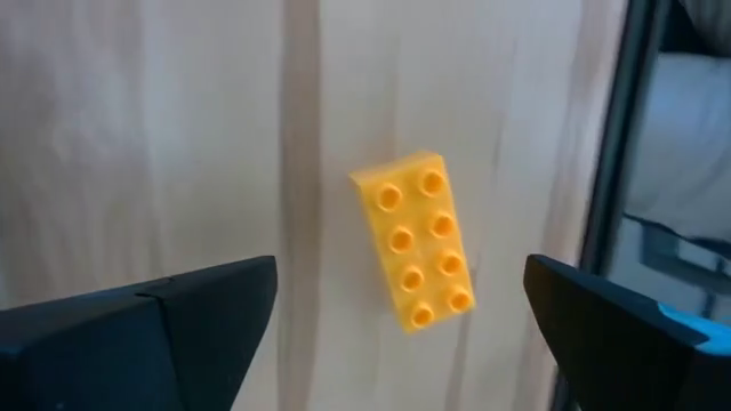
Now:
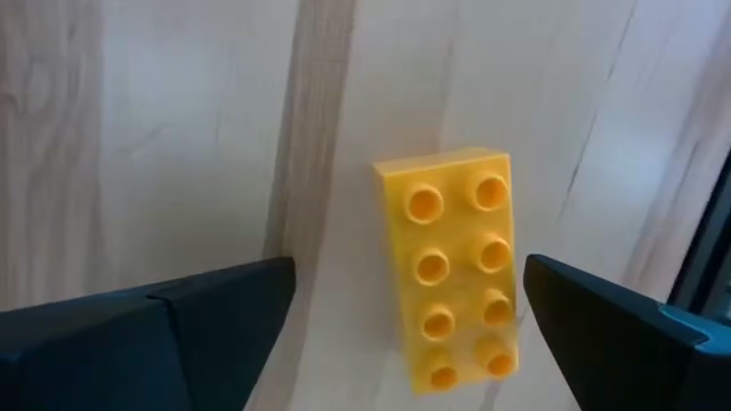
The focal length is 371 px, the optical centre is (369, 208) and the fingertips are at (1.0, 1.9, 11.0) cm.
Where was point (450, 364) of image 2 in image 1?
[426, 307]
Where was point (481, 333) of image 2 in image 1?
[443, 281]
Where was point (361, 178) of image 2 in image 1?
[342, 182]
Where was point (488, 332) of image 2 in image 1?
[448, 279]
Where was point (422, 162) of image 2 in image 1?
[383, 169]
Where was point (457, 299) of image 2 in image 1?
[422, 260]
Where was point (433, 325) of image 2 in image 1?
[409, 281]
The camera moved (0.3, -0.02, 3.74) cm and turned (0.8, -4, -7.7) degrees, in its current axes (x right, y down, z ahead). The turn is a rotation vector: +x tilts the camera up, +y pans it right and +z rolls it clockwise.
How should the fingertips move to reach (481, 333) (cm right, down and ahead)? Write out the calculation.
Match in image 1: (443, 281)
Lens distortion: small
With the camera's turn undone = (443, 281) rotated by (-0.8, 4, 7.7) degrees = (459, 299)
Shift in y = 299 - 333 = -34 px
Pixels from centre = 299 - 208 = 91 px
Depth = (focal length · move down - pixels from centre · move ahead) / shift = (371 · (-0.02) - 91 · 3.74) / (-34) = (-7.42 - 340.34) / (-34) = -347.76 / (-34) = 10.2 cm
Right of the camera = (x - centre x) · depth / focal length = (481 - 369) · 10.2 / 371 = 3.1 cm
Down from the camera = (y - centre y) · depth / focal length = (333 - 208) · 10.2 / 371 = 3.4 cm
Offset = (right, down, depth) - fingertips = (3.1, 3.4, 10.2) - (1.0, 1.9, 11.0) = (2.1, 1.5, -0.8) cm
Between the fingers? maybe
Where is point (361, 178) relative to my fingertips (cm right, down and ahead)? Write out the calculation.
Match in image 1: (342, 182)
Lens distortion: small
With the camera's turn undone = (342, 182) rotated by (-0.8, 4, 7.7) degrees = (371, 186)
Shift in x = 371 - 361 = 10 px
Pixels from centre = 371 - 369 = 2 px
Depth = (focal length · move right - pixels from centre · move ahead) / shift = (371 · 0.3 - 2 · 3.74) / 10 = (111.3 - 7.48) / 10 = 103.82 / 10 = 10.4 cm
Right of the camera = (x - centre x) · depth / focal length = (361 - 369) · 10.4 / 371 = -0.2 cm
Down from the camera = (y - centre y) · depth / focal length = (178 - 208) · 10.4 / 371 = -0.8 cm
Offset = (right, down, depth) - fingertips = (-0.2, -0.8, 10.4) - (1.0, 1.9, 11.0) = (-1.2, -2.7, -0.6) cm
Between the fingers? no
